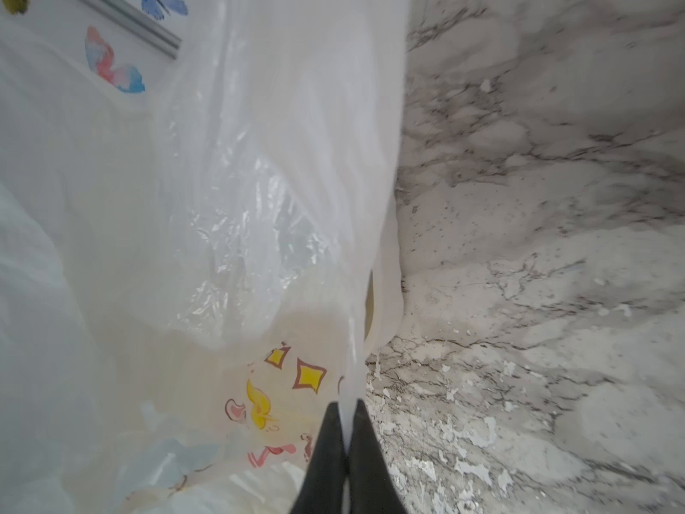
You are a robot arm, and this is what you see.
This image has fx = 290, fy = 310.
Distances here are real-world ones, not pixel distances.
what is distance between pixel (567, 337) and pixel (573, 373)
0.9 inches

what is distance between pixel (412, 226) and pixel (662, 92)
7.2 inches

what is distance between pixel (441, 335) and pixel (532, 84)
8.2 inches

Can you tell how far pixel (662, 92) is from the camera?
7.4 inches

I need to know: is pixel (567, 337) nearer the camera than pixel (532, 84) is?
Yep

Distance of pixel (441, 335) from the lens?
10.1 inches

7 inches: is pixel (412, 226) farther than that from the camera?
Yep

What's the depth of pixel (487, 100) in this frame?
10.1 inches

